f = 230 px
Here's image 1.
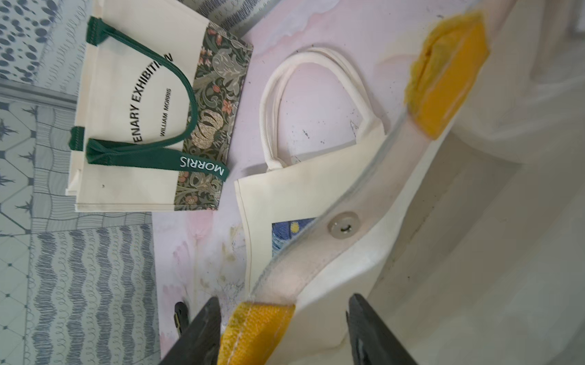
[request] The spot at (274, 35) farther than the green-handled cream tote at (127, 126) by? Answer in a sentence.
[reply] The difference in camera distance, the spot at (274, 35) minus the green-handled cream tote at (127, 126), is 70mm.
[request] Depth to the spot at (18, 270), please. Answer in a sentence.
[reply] The distance between the lens and the spot at (18, 270) is 484mm.
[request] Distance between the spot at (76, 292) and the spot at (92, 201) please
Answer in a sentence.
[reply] As the crow flies, the spot at (76, 292) to the spot at (92, 201) is 381mm.
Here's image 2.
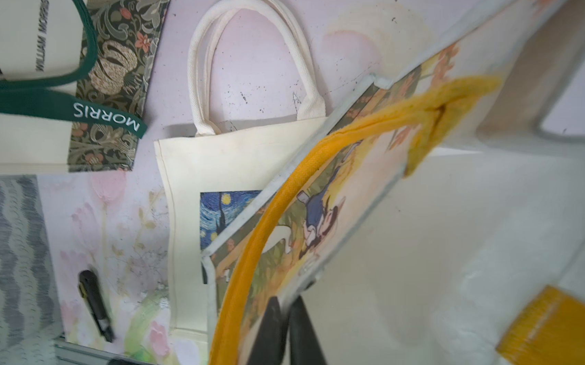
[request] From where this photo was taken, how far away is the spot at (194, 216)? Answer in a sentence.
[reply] In this image, the depth of the spot at (194, 216) is roughly 384mm.
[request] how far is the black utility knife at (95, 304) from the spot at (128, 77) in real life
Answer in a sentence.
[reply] distance from the spot at (128, 77) to the black utility knife at (95, 304) is roughly 451mm
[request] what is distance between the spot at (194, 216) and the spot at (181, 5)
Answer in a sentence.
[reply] The estimated distance from the spot at (181, 5) to the spot at (194, 216) is 320mm.
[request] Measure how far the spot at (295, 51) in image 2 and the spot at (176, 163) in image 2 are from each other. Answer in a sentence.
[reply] The distance of the spot at (295, 51) in image 2 from the spot at (176, 163) in image 2 is about 242mm.
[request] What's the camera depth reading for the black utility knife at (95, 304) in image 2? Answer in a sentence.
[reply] Judging by eye, the black utility knife at (95, 304) in image 2 is 482mm from the camera.
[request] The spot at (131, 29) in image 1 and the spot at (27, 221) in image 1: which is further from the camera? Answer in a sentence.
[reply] Comparing the spot at (131, 29) in image 1 with the spot at (27, 221) in image 1, the object at greater depth is the spot at (27, 221) in image 1.
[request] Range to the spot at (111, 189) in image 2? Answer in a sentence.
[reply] Seen from the camera, the spot at (111, 189) in image 2 lies at a depth of 451mm.
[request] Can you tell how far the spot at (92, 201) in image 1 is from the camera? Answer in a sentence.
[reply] The spot at (92, 201) in image 1 lies at roughly 346mm from the camera.
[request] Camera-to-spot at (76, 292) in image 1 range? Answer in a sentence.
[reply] The estimated depth of the spot at (76, 292) in image 1 from the camera is 554mm.
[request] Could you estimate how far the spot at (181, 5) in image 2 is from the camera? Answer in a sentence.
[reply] In camera coordinates, the spot at (181, 5) in image 2 has a depth of 356mm.
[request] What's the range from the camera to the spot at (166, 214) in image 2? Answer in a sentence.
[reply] The estimated depth of the spot at (166, 214) in image 2 from the camera is 415mm.
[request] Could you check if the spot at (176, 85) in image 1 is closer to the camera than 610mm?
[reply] Yes
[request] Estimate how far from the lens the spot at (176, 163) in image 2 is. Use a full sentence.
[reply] The distance between the camera and the spot at (176, 163) in image 2 comes out to 367mm.
